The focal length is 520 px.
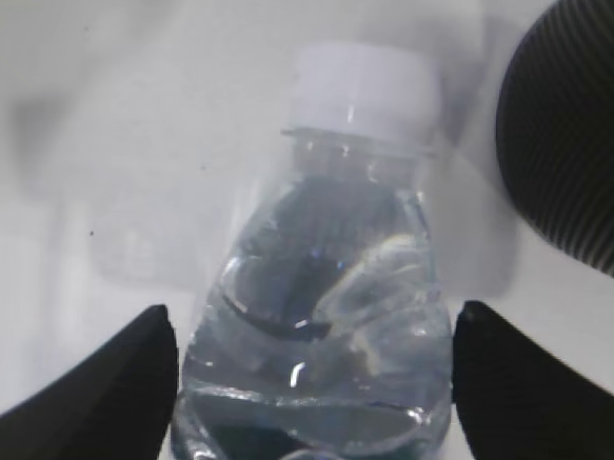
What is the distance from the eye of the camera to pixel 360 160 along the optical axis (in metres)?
0.139

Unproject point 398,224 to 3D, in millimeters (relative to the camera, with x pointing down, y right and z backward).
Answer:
(-1, 25, -140)

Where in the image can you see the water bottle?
(324, 294)

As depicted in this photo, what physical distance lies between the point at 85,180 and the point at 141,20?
4.7cm

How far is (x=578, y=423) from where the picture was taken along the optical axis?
71 millimetres

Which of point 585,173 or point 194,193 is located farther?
point 194,193

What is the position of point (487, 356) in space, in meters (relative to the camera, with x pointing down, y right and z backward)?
(0.024, 0.034, -0.098)

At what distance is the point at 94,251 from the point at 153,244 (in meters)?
0.018

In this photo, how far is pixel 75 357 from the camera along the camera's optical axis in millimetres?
159

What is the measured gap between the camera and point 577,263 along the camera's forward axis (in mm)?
140

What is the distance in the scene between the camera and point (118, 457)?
0.296ft

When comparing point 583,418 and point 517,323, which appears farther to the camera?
point 517,323

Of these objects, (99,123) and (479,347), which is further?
(99,123)

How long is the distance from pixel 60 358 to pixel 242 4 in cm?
11.6

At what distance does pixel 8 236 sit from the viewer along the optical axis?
0.506 ft

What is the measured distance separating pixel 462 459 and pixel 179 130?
4.89 inches

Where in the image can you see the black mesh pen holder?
(582, 156)

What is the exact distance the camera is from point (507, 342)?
0.095 metres

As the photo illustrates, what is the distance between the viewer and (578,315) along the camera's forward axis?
0.142m
